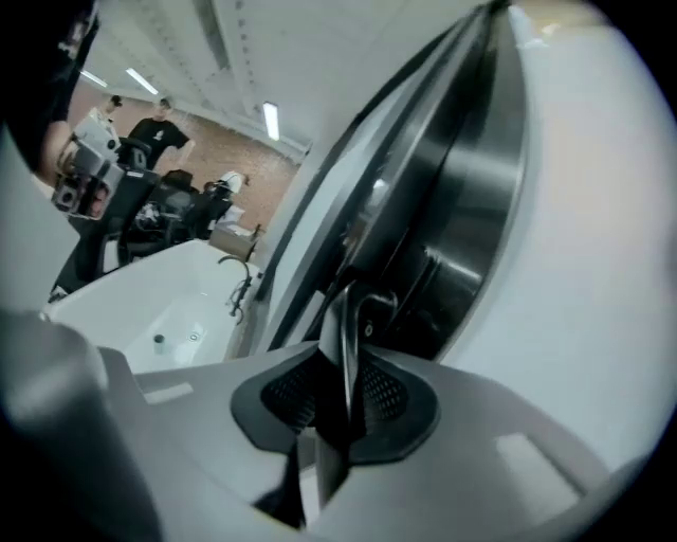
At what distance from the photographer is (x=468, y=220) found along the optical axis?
0.09 metres

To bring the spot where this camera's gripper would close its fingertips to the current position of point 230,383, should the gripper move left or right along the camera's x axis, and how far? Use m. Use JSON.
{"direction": "left", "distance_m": 0.037}

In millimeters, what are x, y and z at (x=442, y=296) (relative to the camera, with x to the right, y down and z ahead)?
(66, 19, 90)

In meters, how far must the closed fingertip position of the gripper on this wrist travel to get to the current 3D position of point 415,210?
0.12

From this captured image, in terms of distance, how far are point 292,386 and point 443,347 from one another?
0.296 feet

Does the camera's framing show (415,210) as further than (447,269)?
Yes

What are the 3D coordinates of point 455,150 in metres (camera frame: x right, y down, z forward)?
(0.109, -0.109, 0.110)

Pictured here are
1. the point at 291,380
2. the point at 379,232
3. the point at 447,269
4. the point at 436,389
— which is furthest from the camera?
the point at 379,232

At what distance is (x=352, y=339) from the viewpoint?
9.4 cm

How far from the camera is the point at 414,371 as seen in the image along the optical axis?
0.210 ft

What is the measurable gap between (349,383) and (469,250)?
0.363 feet

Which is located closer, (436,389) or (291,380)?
(436,389)

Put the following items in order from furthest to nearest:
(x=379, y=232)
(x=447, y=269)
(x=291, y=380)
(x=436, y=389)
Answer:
(x=379, y=232) > (x=447, y=269) > (x=291, y=380) > (x=436, y=389)

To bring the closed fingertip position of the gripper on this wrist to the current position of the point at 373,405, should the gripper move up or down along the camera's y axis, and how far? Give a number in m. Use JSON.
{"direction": "down", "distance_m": 0.033}

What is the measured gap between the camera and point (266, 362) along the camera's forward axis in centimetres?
7.0

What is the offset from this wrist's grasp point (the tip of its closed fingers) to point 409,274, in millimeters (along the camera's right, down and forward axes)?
(59, -47, 6)

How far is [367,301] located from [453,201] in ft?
0.33

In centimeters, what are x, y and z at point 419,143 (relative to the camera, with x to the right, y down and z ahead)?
(7.2, -11.1, 11.3)

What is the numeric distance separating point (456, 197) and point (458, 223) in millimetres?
25

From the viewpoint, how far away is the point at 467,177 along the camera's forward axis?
0.319 feet

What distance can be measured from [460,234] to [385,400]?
115 mm

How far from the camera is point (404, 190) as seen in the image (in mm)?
120

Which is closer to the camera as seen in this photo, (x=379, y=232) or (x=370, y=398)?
(x=370, y=398)

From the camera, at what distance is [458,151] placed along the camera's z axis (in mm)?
107

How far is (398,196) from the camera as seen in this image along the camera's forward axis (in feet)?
0.39

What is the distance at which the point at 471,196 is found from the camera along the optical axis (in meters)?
0.09
